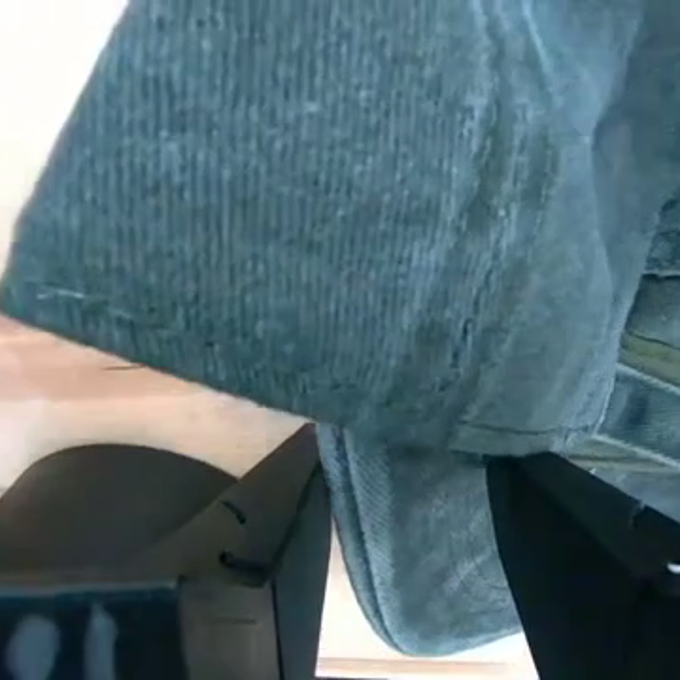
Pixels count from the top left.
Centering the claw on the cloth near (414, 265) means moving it 0.4 cm left and 4.1 cm up.
